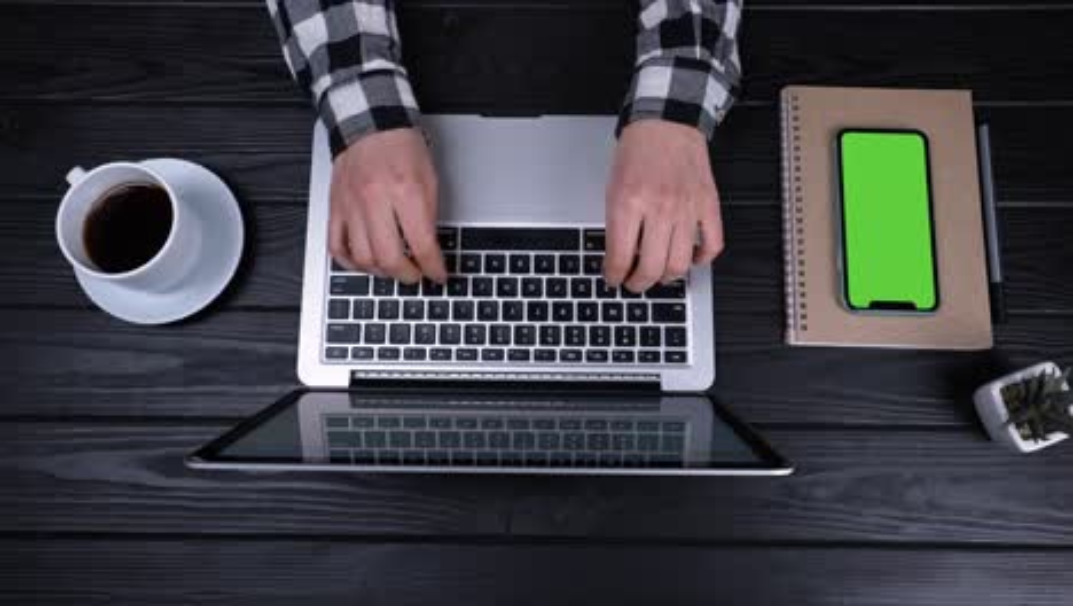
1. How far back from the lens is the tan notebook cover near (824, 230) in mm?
about 800 millimetres
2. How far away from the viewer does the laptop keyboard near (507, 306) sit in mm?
about 767 millimetres
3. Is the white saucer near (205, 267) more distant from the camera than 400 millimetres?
yes
